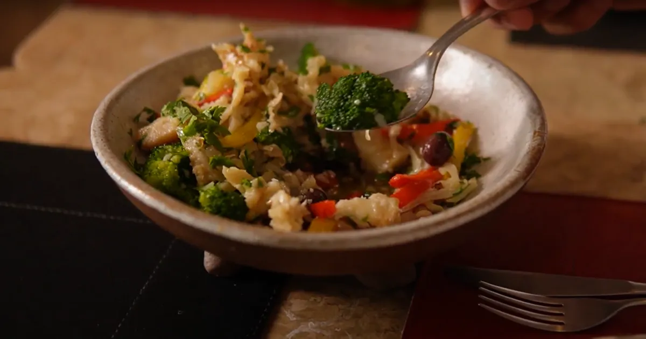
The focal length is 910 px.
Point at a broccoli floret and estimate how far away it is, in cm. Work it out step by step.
Location: (358, 102)
Opposite edges: (315, 107), (407, 96)
Size in pixels = √((407 - 315)² + (107 - 96)²) = 93 px
Real size ≈ 4.6 cm
Distance = focal length · real size / size in pixels = 910 · 4.6 / 93 = 45.0 cm
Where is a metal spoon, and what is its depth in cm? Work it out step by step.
Location: (427, 67)
Opposite edges: (354, 131), (485, 6)
Size in pixels = √((485 - 354)² + (131 - 6)²) = 181 px
Real size ≈ 9.5 cm
Distance = focal length · real size / size in pixels = 910 · 9.5 / 181 = 47.8 cm
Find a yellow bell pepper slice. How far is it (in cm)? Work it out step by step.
Location: (461, 142)
Opposite edges: (457, 171), (466, 122)
Size in pixels = √((466 - 457)² + (171 - 122)²) = 50 px
Real size ≈ 2.5 cm
Distance = focal length · real size / size in pixels = 910 · 2.5 / 50 = 45.5 cm
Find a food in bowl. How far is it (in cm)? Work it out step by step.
Location: (290, 154)
Opposite edges: (135, 120), (477, 172)
Size in pixels = √((477 - 135)² + (172 - 120)²) = 346 px
Real size ≈ 17.0 cm
Distance = focal length · real size / size in pixels = 910 · 17.0 / 346 = 44.7 cm
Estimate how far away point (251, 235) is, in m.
0.368
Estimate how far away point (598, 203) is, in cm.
48.3
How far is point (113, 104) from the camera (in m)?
0.450
